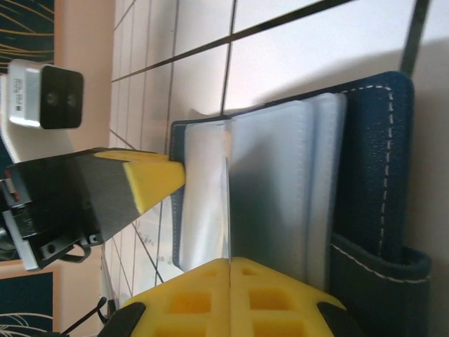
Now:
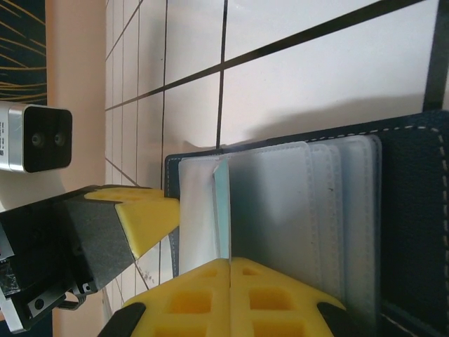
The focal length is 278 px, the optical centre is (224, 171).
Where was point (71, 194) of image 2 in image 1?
[81, 152]
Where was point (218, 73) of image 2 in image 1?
[226, 45]
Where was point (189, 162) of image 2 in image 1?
[195, 128]
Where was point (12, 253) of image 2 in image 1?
[29, 200]
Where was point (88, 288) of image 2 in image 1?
[94, 239]
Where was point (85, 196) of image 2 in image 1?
[94, 154]
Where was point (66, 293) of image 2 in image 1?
[74, 244]
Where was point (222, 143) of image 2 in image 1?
[225, 110]
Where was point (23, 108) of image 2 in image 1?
[40, 67]
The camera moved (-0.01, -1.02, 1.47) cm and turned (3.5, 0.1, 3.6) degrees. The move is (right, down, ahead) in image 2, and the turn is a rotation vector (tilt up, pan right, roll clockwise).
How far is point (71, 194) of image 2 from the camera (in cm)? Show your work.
Match in image 1: (81, 152)
Lens distortion: small
Without the rotation = (81, 152) rotated by (-3.5, -0.1, -3.6) degrees = (80, 178)
Parallax in y = 178 - 194 = -16 px
Pixels from centre = 178 - 171 = 7 px
Depth = (focal length · move down - pixels from centre · move ahead) / parallax = (278 · (-1.02) - 7 · 1.47) / (-16) = (-283.56 - 10.29) / (-16) = -293.85 / (-16) = 18.4 cm
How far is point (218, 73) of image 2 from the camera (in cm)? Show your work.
Match in image 1: (226, 45)
Lens distortion: small
Without the rotation = (226, 45) rotated by (-3.5, -0.1, -3.6) degrees = (218, 65)
Parallax in y = 65 - 73 = -8 px, too small to triangulate
Estimated depth ≈ 14.8 cm
